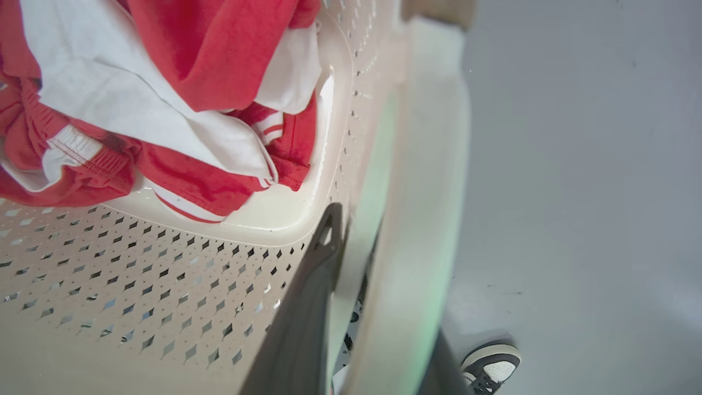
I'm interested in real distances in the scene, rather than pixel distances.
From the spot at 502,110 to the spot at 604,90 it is 14.2 centimetres.
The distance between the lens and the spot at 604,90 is 37.7 centimetres.
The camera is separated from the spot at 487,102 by 41.3 centimetres.
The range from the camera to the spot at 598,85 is 37.6 centimetres.
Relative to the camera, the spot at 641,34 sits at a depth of 36.5 centimetres.
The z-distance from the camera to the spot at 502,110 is 41.3 centimetres.
